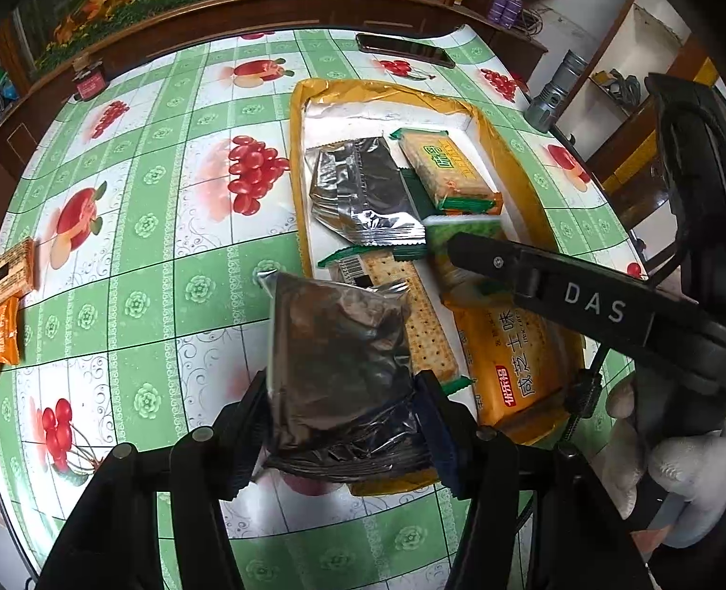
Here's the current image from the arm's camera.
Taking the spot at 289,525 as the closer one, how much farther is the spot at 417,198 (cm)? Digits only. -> 7.0
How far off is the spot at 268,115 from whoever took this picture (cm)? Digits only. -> 24.2
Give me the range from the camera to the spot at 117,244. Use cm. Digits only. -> 17.0
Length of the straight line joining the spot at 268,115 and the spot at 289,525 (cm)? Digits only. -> 33.9
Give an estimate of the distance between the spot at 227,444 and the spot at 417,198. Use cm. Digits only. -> 18.8
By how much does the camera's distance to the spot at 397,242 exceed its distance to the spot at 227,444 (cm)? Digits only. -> 10.3
